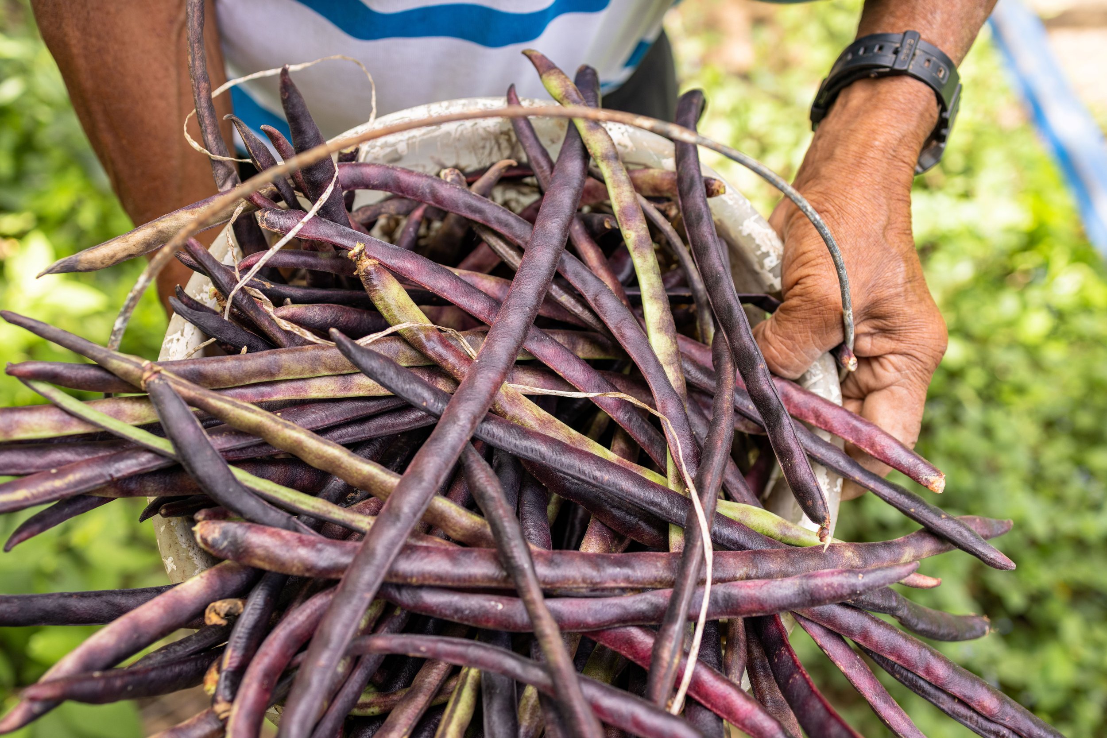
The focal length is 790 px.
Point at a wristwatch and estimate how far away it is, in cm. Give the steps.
Location: (895, 65)
Edges: (838, 58), (959, 103)
Size in pixels = √((959 − 838)² + (103 − 58)²) = 129 px
Real size ≈ 6.8 cm
Depth = focal length × real size / size in pixels = 790 × 6.8 / 129 = 41.6 cm
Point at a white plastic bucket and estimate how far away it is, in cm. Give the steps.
Location: (485, 153)
Edges: (169, 324), (767, 225)
Size in pixels = √((767 − 169)² + (324 − 225)²) = 606 px
Real size ≈ 30.0 cm
Depth = focal length × real size / size in pixels = 790 × 30.0 / 606 = 39.1 cm
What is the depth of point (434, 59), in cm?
47.2
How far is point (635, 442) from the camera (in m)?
0.337
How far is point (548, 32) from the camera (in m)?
0.470
